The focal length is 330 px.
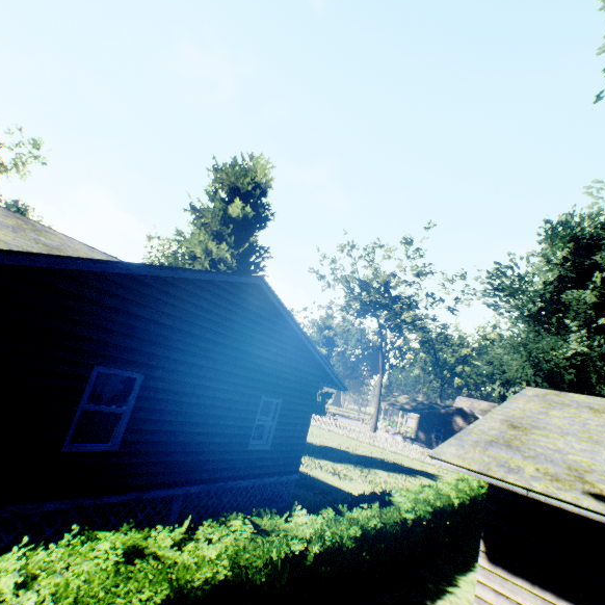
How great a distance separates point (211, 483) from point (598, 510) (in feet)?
26.8

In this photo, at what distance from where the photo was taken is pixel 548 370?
3752 centimetres

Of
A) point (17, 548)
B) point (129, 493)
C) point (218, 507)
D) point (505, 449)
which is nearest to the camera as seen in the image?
point (17, 548)

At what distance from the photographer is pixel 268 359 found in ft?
34.3

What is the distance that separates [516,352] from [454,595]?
43.5m

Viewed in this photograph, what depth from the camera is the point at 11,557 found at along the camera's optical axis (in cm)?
352

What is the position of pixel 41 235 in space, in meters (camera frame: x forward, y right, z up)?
(8.73, -6.71, 1.71)

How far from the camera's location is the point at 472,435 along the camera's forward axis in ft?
21.0

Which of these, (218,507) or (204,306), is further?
(218,507)

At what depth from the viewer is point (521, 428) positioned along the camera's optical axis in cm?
674

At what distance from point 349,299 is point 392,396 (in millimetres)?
17768

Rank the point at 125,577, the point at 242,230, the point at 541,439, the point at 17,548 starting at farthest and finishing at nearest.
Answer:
the point at 242,230 → the point at 541,439 → the point at 125,577 → the point at 17,548

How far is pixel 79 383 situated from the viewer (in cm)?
628

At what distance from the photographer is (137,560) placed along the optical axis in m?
4.00

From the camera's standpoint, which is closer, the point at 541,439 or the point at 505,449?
the point at 505,449

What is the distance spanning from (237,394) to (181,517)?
3.23 m

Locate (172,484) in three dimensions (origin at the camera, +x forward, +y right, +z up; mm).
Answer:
(7940, -3133, -4382)

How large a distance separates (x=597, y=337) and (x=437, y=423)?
1143 inches

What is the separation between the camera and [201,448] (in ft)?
28.1

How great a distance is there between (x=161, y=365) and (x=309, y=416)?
660 cm

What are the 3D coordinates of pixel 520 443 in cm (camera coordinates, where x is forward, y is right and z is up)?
(601, 403, -261)

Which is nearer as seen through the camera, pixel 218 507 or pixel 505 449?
pixel 505 449

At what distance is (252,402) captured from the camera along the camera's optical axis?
32.7ft
